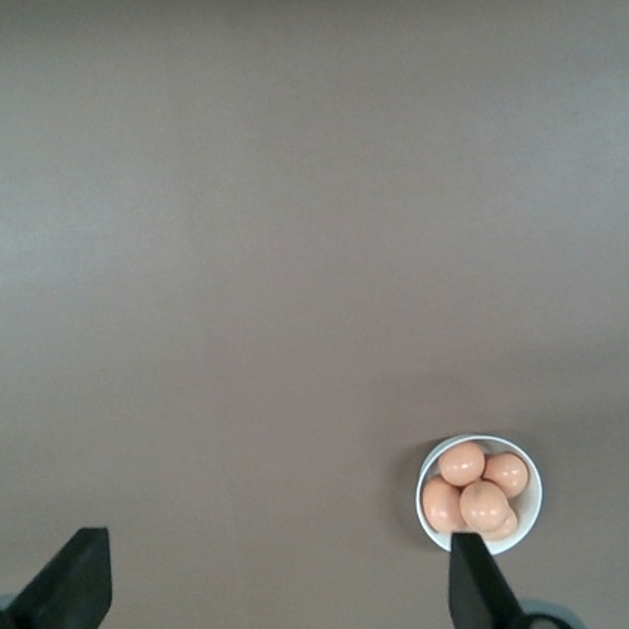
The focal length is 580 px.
### Left or right of the gripper: the orange-brown egg located at x=441, y=496? Reply in plain English.
The orange-brown egg located at x=441, y=496? right.

### what's the forward distance to the bowl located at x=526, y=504 from the fingertips along the approach axis
Reply in plain English.
I'd say 0.356 m.

### For the next grasp on the bowl, shift left or shift right? Reply in plain English.
Right for the bowl.

### What's the distance from my viewpoint to the orange-brown egg located at x=441, y=496? Reply in plain English.
0.534 m, roughly.

